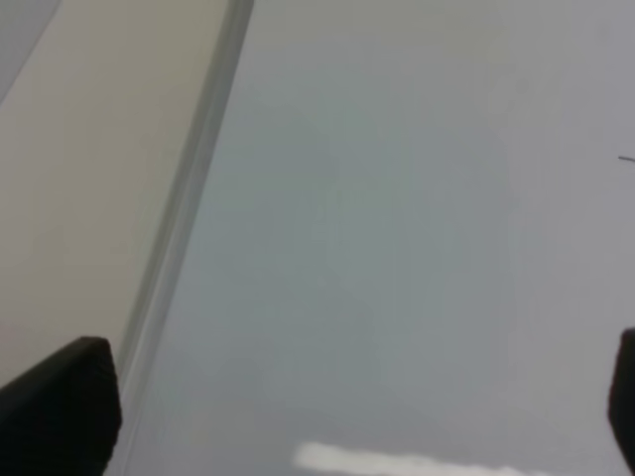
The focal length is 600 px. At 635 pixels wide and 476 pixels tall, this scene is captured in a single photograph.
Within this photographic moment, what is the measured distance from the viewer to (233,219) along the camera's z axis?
1.289 ft

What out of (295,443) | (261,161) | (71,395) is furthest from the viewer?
(261,161)

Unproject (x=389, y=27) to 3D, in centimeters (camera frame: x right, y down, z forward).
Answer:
(5.5, -17.7, 49.9)

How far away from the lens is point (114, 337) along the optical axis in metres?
0.339

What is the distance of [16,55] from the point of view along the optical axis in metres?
0.481

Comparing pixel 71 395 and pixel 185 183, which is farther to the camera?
pixel 185 183

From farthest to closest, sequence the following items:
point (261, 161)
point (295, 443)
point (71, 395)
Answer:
point (261, 161) → point (295, 443) → point (71, 395)

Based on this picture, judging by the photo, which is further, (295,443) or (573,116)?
(573,116)

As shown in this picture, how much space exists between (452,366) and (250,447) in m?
0.119

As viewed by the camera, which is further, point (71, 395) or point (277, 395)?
point (277, 395)

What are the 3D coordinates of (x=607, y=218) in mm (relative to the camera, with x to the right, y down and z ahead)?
(188, -15, 402)

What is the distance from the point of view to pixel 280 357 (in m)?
0.335

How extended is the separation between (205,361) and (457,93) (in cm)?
27.6

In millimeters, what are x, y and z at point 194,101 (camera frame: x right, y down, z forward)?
(-98, -107, 461)

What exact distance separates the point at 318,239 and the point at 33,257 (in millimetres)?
175

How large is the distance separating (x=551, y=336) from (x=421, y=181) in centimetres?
13.3

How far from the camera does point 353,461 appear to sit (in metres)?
0.302

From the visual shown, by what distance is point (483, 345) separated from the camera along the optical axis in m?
0.346

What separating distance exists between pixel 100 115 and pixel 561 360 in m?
0.354

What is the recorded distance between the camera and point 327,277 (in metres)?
0.369

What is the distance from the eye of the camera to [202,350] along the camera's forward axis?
0.335 metres

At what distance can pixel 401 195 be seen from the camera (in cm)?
40.9

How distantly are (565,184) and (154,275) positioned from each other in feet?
0.915
